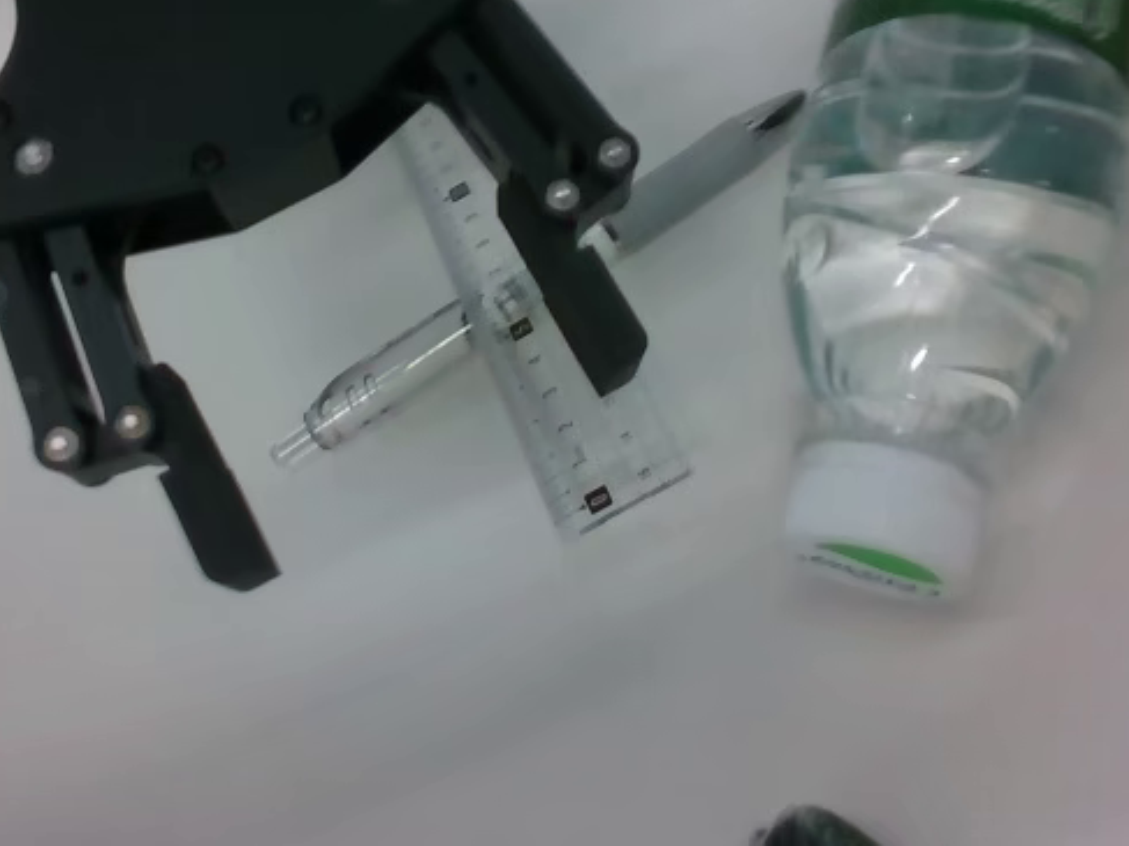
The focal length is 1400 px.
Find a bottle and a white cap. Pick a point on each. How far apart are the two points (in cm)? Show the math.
Bottle: pixel (965, 133), depth: about 24.6 cm
White cap: pixel (882, 515), depth: about 23.2 cm
Offset in the image plane: about 6.7 cm
Depth offset = 24.6 - 23.2 = 1.4 cm
Straight-line distance = sqrt(offset in the image plane^2 + depth offset^2) = sqrt(6.7^2 + 1.4^2) = 6.8 cm
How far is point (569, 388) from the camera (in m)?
0.297
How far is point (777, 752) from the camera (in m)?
0.260
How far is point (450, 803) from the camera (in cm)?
27.8
